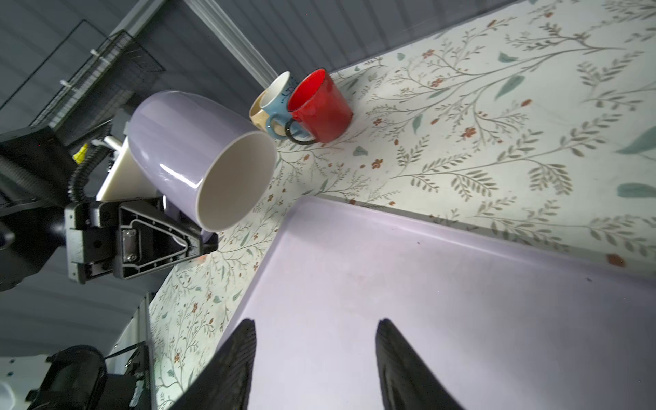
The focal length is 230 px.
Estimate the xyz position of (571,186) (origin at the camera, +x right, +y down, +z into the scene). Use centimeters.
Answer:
(19.1, -0.9, 17.1)

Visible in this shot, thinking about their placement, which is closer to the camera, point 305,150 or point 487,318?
point 487,318

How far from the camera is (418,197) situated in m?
0.250

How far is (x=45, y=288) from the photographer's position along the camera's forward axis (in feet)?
1.793

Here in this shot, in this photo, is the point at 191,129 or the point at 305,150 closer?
the point at 191,129

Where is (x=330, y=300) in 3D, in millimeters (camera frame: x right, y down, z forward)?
(16, 105, 257)

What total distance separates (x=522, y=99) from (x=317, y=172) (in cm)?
27.1

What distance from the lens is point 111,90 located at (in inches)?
21.76

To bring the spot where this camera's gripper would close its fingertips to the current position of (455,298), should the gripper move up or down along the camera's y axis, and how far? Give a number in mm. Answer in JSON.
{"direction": "down", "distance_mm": 23}

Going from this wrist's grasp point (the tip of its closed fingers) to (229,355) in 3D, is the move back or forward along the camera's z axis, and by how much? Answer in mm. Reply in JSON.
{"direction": "back", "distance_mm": 22}

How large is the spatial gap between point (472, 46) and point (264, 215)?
0.405 meters

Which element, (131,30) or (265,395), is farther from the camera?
(131,30)

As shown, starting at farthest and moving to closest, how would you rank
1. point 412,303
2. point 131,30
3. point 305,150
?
1. point 131,30
2. point 305,150
3. point 412,303

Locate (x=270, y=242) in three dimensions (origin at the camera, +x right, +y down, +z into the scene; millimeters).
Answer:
(-78, 68, 392)

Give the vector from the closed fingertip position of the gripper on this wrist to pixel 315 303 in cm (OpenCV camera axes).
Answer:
(0.0, 6.2, 17.2)

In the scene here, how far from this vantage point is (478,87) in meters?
0.268

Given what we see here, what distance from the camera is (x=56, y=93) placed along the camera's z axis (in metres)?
0.506

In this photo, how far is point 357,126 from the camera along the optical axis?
0.389 m

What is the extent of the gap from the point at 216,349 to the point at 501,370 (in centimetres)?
32.4

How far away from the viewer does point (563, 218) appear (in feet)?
0.544

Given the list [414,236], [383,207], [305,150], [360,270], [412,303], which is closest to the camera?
[412,303]

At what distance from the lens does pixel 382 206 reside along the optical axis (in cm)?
27.6

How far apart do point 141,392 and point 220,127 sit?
50.6cm

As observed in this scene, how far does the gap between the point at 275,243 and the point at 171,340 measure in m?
0.301

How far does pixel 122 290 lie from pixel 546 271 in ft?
2.848

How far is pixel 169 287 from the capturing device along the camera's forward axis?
57.8 centimetres

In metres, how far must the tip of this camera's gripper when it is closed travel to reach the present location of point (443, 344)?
0.135
